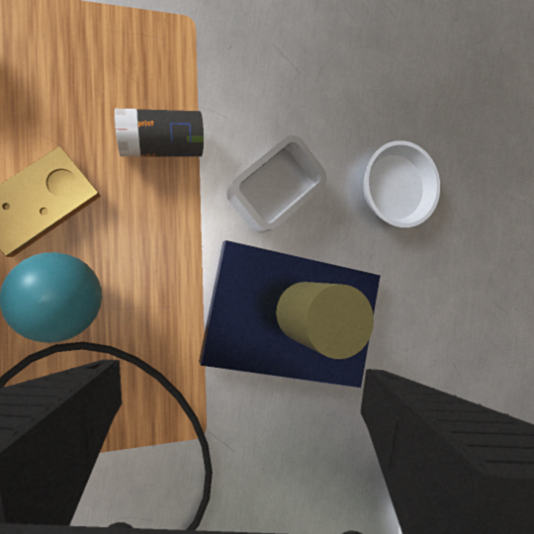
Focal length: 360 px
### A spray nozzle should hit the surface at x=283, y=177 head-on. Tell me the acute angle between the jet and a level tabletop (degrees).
90

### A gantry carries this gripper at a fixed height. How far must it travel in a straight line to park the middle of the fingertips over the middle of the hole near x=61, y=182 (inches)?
5.3

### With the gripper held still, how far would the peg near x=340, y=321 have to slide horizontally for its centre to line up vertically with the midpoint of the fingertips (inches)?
3.7

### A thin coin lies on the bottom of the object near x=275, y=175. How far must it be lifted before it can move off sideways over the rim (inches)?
0.7

